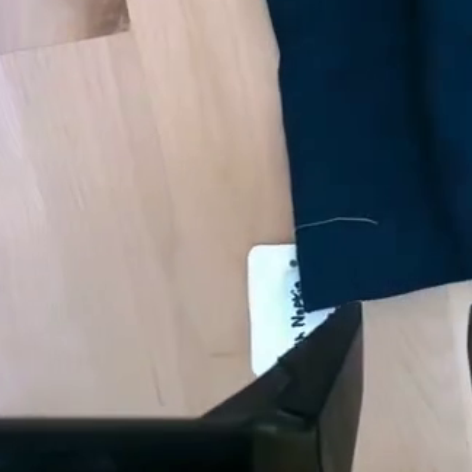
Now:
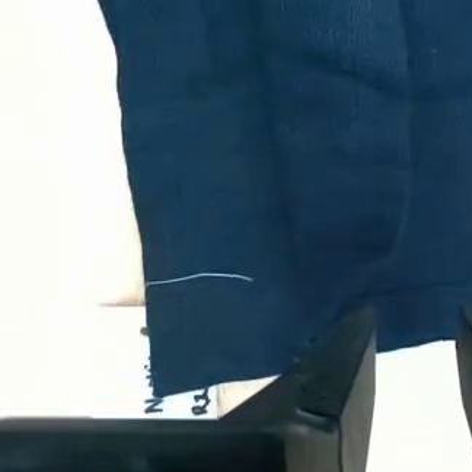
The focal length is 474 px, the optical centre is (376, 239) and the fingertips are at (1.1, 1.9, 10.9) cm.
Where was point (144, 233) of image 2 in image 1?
[295, 182]
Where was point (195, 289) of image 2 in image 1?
[332, 230]
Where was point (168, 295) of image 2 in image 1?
[312, 235]
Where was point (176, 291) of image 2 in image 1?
[318, 232]
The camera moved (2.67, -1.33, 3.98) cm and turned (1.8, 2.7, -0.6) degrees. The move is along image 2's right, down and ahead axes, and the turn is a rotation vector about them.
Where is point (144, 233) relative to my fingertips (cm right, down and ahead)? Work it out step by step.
Match in image 1: (295, 182)
Lens distortion: small
Without the rotation = (295, 182) rotated by (-1.8, -2.7, 0.6) degrees = (273, 196)
Parallax in x = 273 − 144 = 129 px
Pixels from centre = 273 − 376 = -103 px
Depth = (focal length × move right − pixels from centre × move ahead) ÷ parallax = (474 × 2.67 − (-103) × 3.98) ÷ 129 = (1265.58 − (-409.94)) ÷ 129 = 1675.52 ÷ 129 = 13.0 cm
Right of the camera = (x − centre x) × depth ÷ focal length = (144 − 376) × 13.0 ÷ 474 = -6.4 cm
Down from the camera = (y − centre y) × depth ÷ focal length = (233 − 239) × 13.0 ÷ 474 = -0.2 cm
From the fingertips = (right, down, depth) − fingertips = (-6.4, -0.2, 13.0) − (1.1, 1.9, 10.9) = (-7.5, -2.1, 2.1) cm
If I closed now, would that point be between the fingertips? no
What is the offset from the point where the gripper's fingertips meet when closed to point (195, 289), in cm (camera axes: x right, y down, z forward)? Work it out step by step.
Match in image 1: (332, 230)
Lens distortion: small
Without the rotation = (332, 230) rotated by (-1.8, -2.7, 0.6) degrees = (309, 244)
Parallax in x = 309 − 195 = 114 px
Pixels from centre = 309 − 376 = -67 px
Depth = (focal length × move right − pixels from centre × move ahead) ÷ parallax = (474 × 2.67 − (-67) × 3.98) ÷ 114 = (1265.58 − (-266.66)) ÷ 114 = 1532.24 ÷ 114 = 13.4 cm
Right of the camera = (x − centre x) × depth ÷ focal length = (195 − 376) × 13.4 ÷ 474 = -5.1 cm
Down from the camera = (y − centre y) × depth ÷ focal length = (289 − 239) × 13.4 ÷ 474 = 1.4 cm
From the fingertips = (right, down, depth) − fingertips = (-5.1, 1.4, 13.4) − (1.1, 1.9, 10.9) = (-6.2, -0.5, 2.5) cm
If I closed now, would that point be between the fingertips? no
